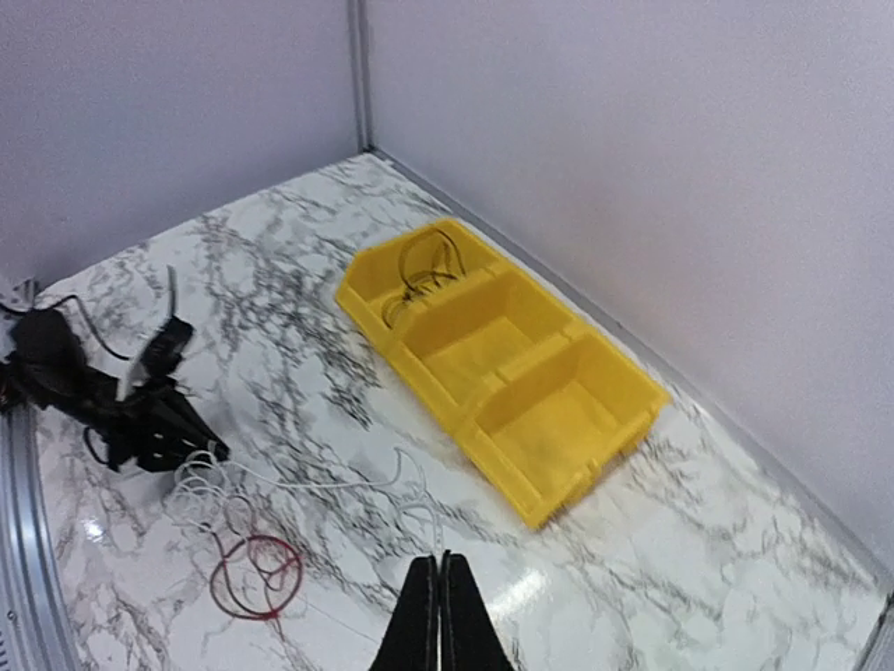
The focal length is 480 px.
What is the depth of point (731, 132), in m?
0.37
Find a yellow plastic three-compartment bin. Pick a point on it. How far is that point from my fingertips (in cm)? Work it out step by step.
Where the fingertips would meet: pixel (440, 575), depth ≈ 9.4 cm
Yellow plastic three-compartment bin: pixel (541, 401), depth ≈ 50.8 cm
Ahead = object depth - fingertip depth = 50.8 - 9.4 = 41.4 cm
Right of the fingertips ≈ 11.3 cm
Down from the fingertips ≈ 2.4 cm
Distance = sqrt(ahead^2 + right^2 + down^2) = sqrt(41.4^2 + 11.3^2 + 2.4^2) = 43.0 cm
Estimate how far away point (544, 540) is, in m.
0.41
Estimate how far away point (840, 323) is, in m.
0.34
